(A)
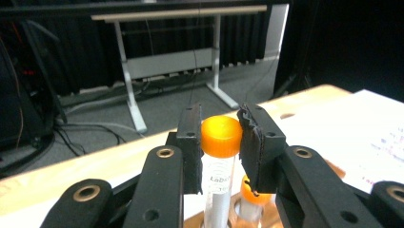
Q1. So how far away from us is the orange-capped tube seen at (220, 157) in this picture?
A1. 9.4 cm

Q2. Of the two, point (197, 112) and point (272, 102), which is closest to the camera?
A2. point (197, 112)

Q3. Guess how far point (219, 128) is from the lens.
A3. 9.5 cm

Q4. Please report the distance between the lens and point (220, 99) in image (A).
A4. 177.9 cm

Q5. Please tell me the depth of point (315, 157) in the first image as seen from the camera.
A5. 6.9 cm

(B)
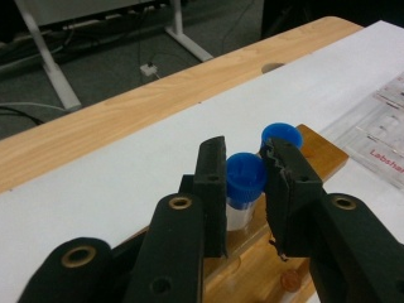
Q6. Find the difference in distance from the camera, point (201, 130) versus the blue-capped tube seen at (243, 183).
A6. 20.3 cm

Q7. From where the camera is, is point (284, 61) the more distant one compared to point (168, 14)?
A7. nope

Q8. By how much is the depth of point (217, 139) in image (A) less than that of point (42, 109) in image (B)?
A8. 121.3 cm

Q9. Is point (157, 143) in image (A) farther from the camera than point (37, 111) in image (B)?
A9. nope

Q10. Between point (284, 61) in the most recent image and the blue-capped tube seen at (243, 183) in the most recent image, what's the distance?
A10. 38.1 cm

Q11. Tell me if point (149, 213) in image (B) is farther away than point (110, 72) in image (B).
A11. nope

